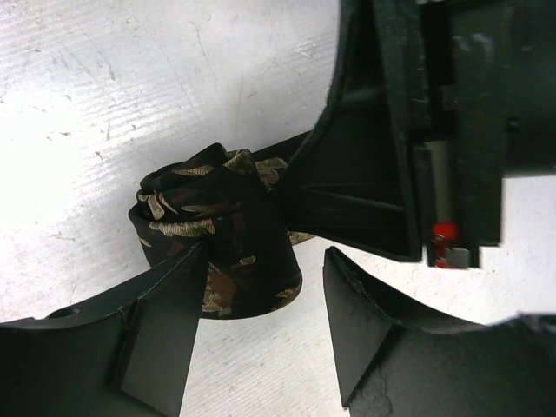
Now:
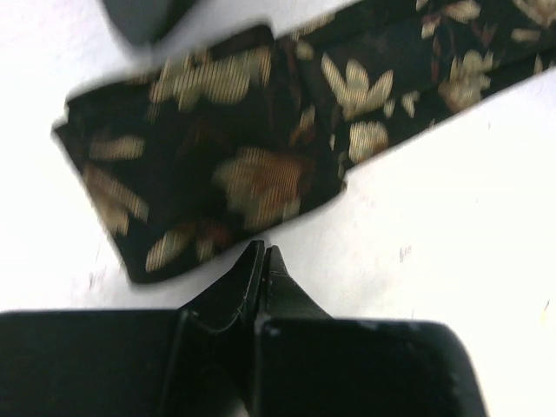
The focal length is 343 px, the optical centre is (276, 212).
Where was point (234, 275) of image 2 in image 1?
on the gripper
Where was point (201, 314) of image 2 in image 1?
on the gripper
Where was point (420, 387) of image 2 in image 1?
on the gripper
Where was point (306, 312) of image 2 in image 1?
on the gripper
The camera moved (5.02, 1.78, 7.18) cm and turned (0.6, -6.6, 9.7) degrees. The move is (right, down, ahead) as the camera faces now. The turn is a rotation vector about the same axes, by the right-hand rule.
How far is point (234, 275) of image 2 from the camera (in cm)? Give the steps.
Same point in image 1: it moves with the camera, so can't triangulate
Estimated depth ≈ 10.3 cm
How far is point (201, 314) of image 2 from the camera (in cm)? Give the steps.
Same point in image 1: it moves with the camera, so can't triangulate
Estimated depth ≈ 7.3 cm
